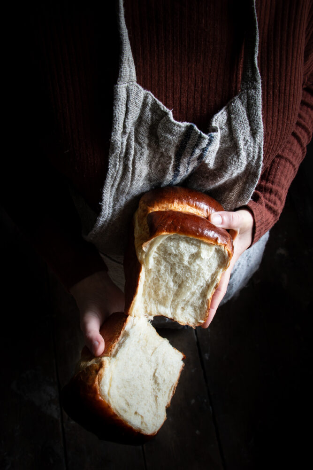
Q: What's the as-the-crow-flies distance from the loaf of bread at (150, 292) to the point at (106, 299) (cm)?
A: Looks like 9.8 centimetres.
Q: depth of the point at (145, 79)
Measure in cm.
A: 47.4 centimetres.
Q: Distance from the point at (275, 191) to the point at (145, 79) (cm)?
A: About 26.7 centimetres apart.
